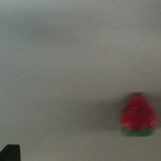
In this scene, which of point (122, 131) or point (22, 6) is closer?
point (22, 6)

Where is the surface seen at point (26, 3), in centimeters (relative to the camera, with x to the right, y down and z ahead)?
(-4.4, -6.4, 21.9)

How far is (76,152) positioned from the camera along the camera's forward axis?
0.856ft

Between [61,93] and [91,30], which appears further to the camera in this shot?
[61,93]

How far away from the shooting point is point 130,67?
0.735 ft

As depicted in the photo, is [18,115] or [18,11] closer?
[18,11]

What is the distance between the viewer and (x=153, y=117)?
229 mm

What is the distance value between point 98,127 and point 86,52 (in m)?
0.073

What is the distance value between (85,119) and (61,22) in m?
0.092

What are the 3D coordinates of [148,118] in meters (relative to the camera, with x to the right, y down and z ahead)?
(0.059, 0.033, 0.224)

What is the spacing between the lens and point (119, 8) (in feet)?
0.684

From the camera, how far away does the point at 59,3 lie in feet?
0.704

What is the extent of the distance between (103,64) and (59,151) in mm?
98

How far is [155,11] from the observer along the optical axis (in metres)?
0.205

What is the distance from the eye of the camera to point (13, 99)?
25.1 centimetres

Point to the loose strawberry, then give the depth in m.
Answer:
(138, 115), 0.225 m

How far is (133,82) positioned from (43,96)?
0.083 m

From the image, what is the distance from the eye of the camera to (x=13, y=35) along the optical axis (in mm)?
230
